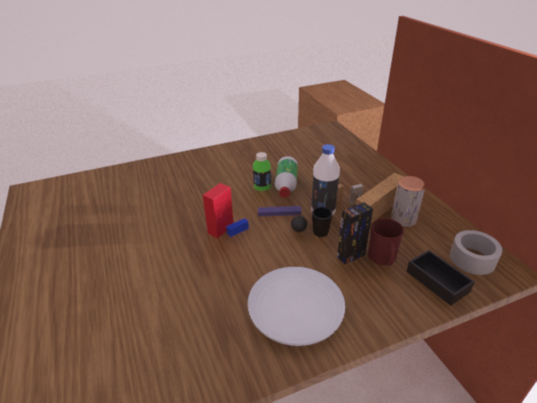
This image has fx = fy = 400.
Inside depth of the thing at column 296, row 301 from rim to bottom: 2.3 cm
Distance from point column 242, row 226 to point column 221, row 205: 8.7 cm
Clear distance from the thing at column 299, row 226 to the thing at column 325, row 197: 5.9 cm
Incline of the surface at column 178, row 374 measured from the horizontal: 0 deg
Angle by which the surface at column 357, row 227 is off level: 90 deg
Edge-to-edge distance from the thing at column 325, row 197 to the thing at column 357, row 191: 5.0 cm
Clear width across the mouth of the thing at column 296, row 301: 19.7 cm
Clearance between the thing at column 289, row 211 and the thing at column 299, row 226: 4.4 cm
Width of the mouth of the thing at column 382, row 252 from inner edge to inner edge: 6.8 cm
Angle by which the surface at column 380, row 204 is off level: 89 deg
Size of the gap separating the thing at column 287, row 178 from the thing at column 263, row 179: 1.5 cm
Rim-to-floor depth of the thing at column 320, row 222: 5.9 cm
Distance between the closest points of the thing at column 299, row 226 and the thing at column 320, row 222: 1.3 cm
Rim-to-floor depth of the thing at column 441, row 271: 2.8 cm
